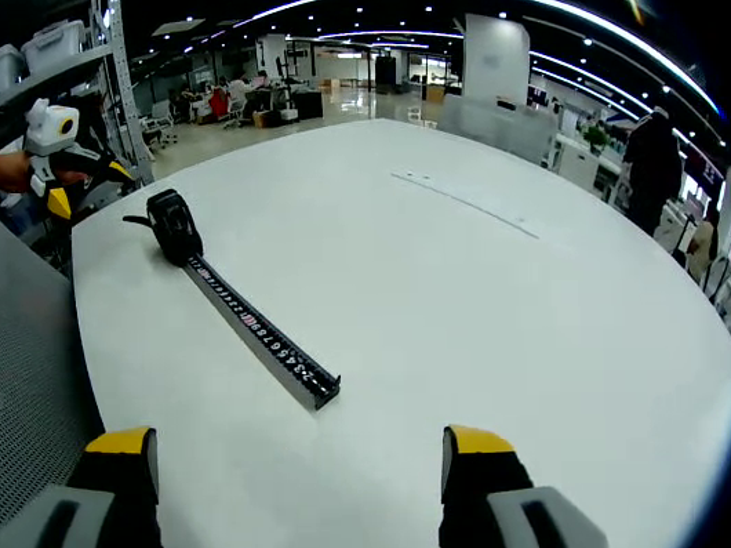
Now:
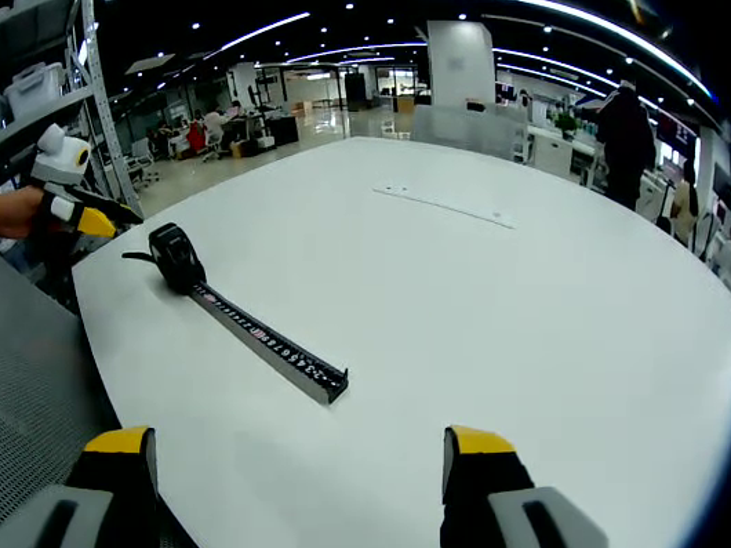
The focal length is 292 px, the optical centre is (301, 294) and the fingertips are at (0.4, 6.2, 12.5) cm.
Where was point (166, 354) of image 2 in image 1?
[151, 330]
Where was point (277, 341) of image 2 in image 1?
[268, 332]
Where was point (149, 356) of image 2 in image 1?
[135, 332]
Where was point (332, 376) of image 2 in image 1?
[322, 380]
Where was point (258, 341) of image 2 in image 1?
[247, 329]
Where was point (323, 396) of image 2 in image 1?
[310, 402]
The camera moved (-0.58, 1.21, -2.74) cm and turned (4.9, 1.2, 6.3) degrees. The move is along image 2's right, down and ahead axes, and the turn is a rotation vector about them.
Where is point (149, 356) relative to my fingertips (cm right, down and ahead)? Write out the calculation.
In image 1: (135, 332)
Lens distortion: too large to triangulate
Depth by eye ≈ 29.0 cm
Right of the camera ≈ -17.0 cm
Down from the camera ≈ 7.0 cm
Offset = (right, down, depth) − fingertips = (-17.0, 7.0, 29.0) − (0.4, 6.2, 12.5) = (-17.4, 0.8, 16.5) cm
Between the fingers? no
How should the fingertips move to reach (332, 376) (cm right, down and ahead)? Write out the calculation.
In image 1: (322, 380)
Lens distortion: small
Without the rotation = (322, 380) rotated by (-4.9, -1.2, -6.3) degrees = (327, 405)
Parallax in y = 405 − 376 = 29 px
Pixels from centre = 405 − 294 = 111 px
Depth = (focal length × move down − pixels from centre × move ahead) ÷ parallax = (292 × 1.21 − 111 × (-2.74)) ÷ 29 = (353.32 − (-304.14)) ÷ 29 = 657.46 ÷ 29 = 22.7 cm
Right of the camera ≈ 2.4 cm
Down from the camera ≈ 6.6 cm
Offset = (right, down, depth) − fingertips = (2.4, 6.6, 22.7) − (0.4, 6.2, 12.5) = (2.0, 0.4, 10.2) cm
Between the fingers? no
